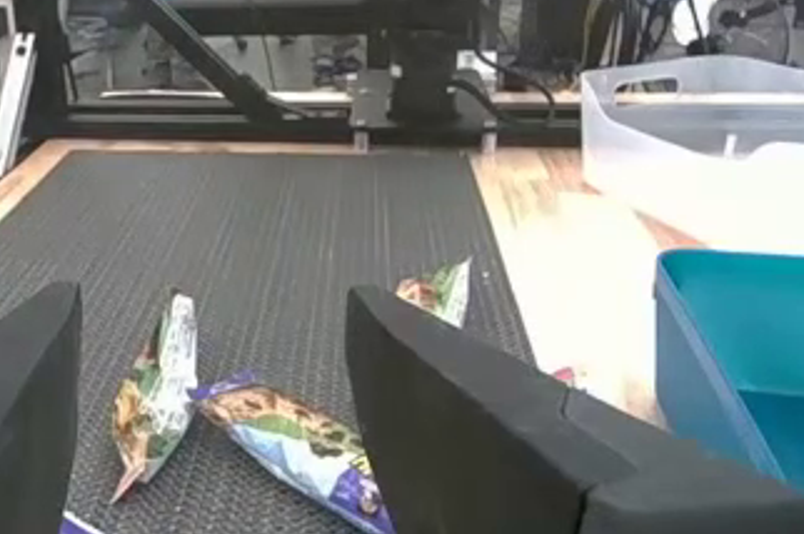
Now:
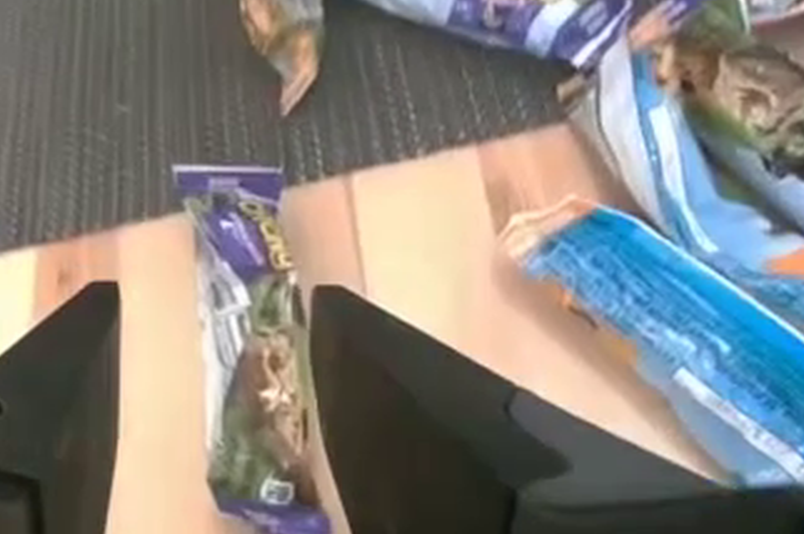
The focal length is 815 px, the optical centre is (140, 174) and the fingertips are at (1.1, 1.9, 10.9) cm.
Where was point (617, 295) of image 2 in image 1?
out of view
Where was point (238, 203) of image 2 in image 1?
out of view
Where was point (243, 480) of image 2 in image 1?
out of view
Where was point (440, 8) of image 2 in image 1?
[324, 483]
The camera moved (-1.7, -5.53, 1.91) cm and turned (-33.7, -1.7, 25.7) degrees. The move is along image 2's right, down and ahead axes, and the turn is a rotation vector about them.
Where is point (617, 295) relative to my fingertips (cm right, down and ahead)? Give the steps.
In image 1: out of view, so can't triangulate
Estimated depth ≈ 22.0 cm
Right of the camera = (x - centre x) * depth / focal length = (617 - 140) * 22.0 / 815 = 12.9 cm
Down from the camera = (y - centre y) * depth / focal length = (295 - 174) * 22.0 / 815 = 3.3 cm
Offset = (right, down, depth) - fingertips = (12.9, 3.3, 22.0) - (1.1, 1.9, 10.9) = (11.8, 1.4, 11.1) cm
If I closed now, would that point be between the fingertips? no
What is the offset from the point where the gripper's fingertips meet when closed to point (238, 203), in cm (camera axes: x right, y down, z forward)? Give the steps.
In image 1: out of view, so can't triangulate
Estimated depth ≈ 29.0 cm
Right of the camera = (x - centre x) * depth / focal length = (238 - 140) * 29.0 / 815 = 3.5 cm
Down from the camera = (y - centre y) * depth / focal length = (203 - 174) * 29.0 / 815 = 1.0 cm
Offset = (right, down, depth) - fingertips = (3.5, 1.0, 29.0) - (1.1, 1.9, 10.9) = (2.4, -0.9, 18.1) cm
If I closed now, would that point be between the fingertips? no
